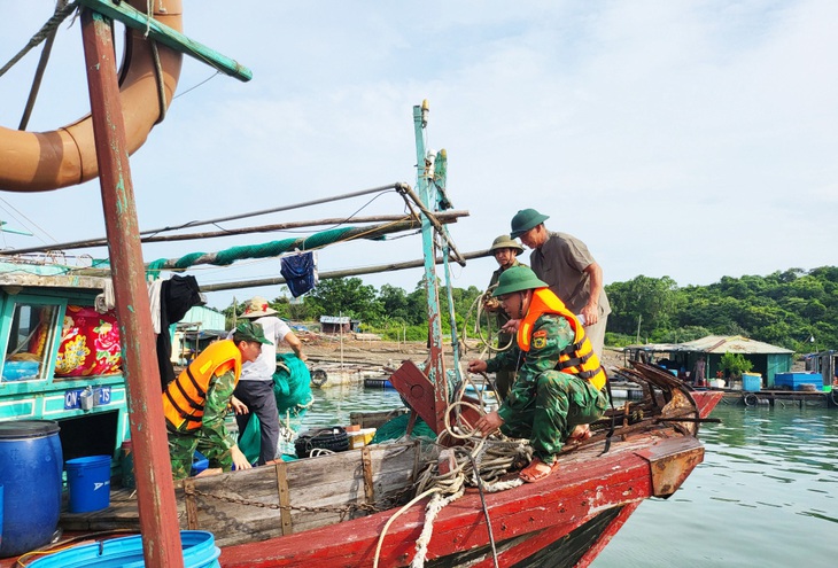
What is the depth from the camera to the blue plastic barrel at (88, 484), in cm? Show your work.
Edges: (88, 456), (88, 512)
Actual span across the line of sight ≈ 36.9 cm
Span in the image = 512 - 456 = 56 px
Focal length ≈ 560 px
Distance from the camera = focal length × actual span / span in the image = 560 × 36.9 / 56 = 369.0 cm
